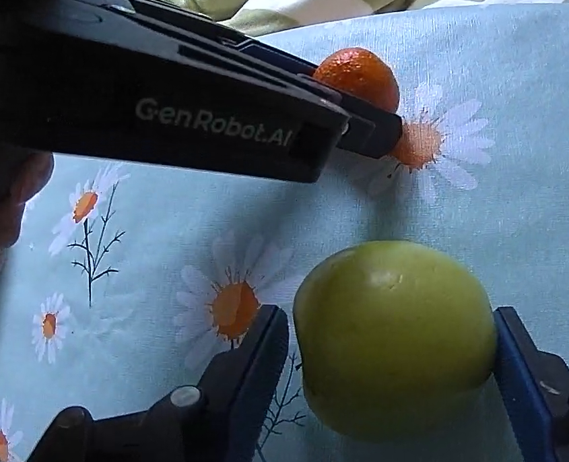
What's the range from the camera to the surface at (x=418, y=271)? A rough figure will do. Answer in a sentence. From the viewpoint of this photo, the surface at (x=418, y=271) is 9 centimetres away.
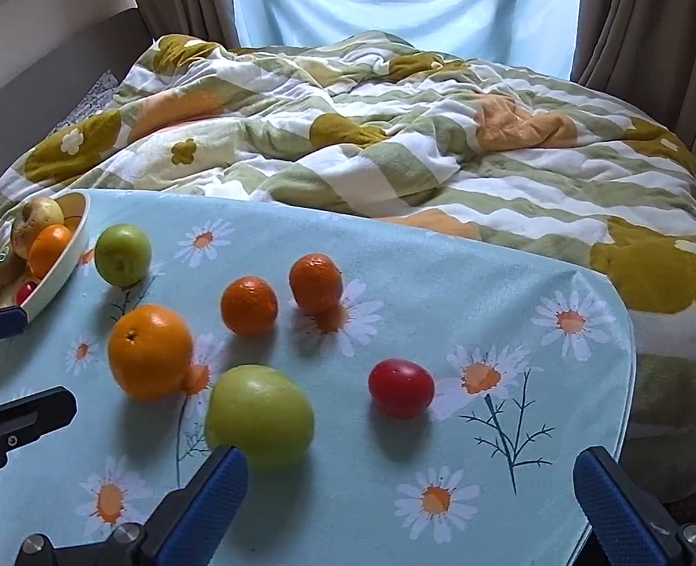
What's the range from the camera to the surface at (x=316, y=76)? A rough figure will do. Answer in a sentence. From the viewpoint of this photo, the surface at (x=316, y=76) is 92 centimetres away.
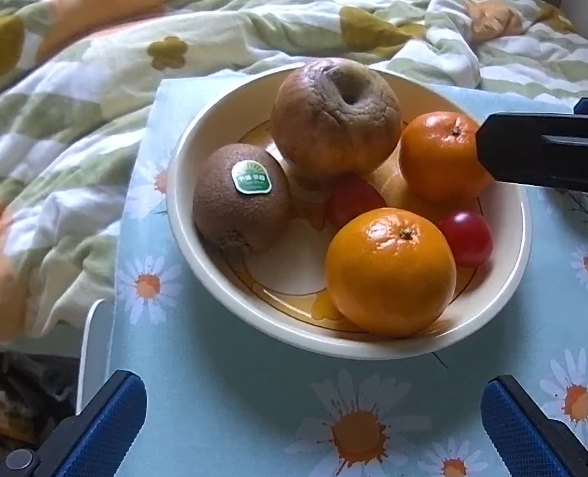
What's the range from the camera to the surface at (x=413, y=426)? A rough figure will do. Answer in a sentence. From the viewpoint of this photo, the surface at (x=413, y=426) is 17 centimetres away.
